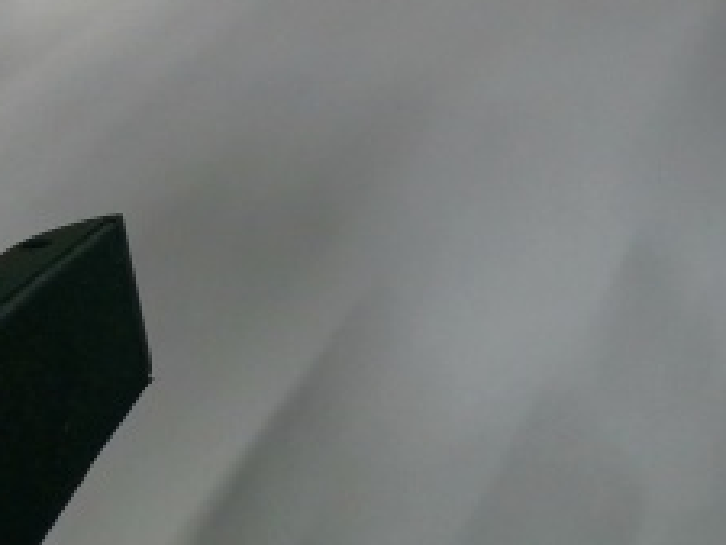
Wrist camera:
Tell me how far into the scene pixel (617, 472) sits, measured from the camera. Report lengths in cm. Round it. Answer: 12
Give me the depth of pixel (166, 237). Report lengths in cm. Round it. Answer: 15
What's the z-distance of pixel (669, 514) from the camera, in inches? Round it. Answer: 4
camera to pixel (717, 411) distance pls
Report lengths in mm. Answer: 120
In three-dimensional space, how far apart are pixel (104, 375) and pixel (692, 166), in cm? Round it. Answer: 12
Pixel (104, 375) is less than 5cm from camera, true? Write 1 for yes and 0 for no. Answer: 0
